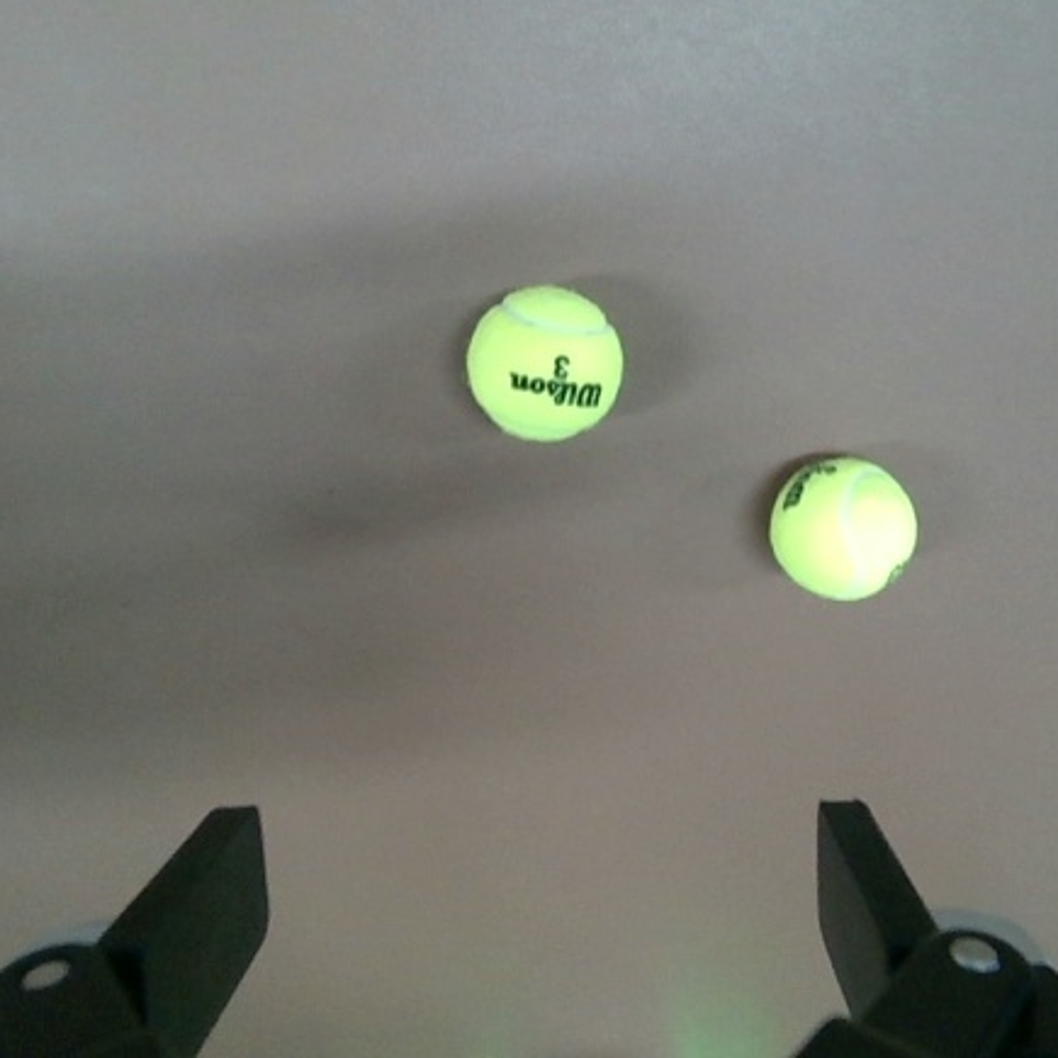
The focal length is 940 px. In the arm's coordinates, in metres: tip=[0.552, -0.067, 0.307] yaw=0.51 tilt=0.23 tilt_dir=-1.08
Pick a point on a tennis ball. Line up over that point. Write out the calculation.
Tennis ball: pixel (546, 363)
Going straight down, the gripper lands at: (574, 412)
Error right in the picture ≈ -0.011 m
Error up in the picture ≈ 0.022 m
Picture right, in the arm's axes = (cos(yaw), sin(yaw)) = (cos(0.51), sin(0.51)) = (0.873, 0.488)
Picture up, in the arm's axes = (-sin(yaw), cos(yaw)) = (-0.488, 0.873)
Move = error right × picture right + error up × picture up = -0.011 × (0.873, 0.488) + 0.022 × (-0.488, 0.873) = (-0.020, 0.014) m
Target = tip + move = (0.552, -0.067) + (-0.020, 0.014) = (0.532, -0.053) m
Length of the move = √((-0.020)² + 0.014²) = 0.024 m
Already lined up (within 0.02 m)? 0.024 ≥ 0.02, so no
